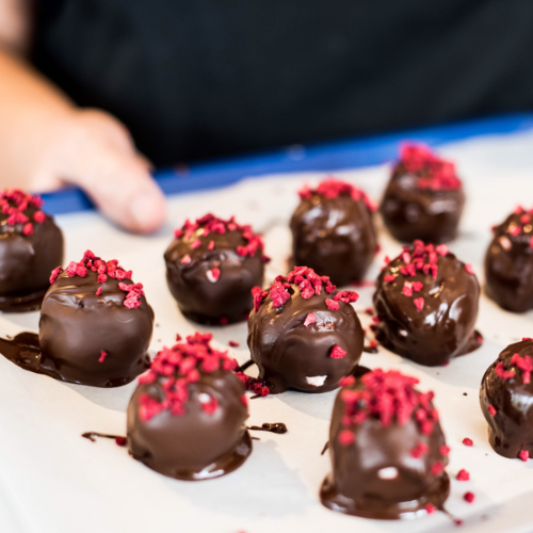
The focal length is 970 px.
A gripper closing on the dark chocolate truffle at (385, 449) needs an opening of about 3.2 cm.
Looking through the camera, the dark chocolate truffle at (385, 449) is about 26.1 cm away.
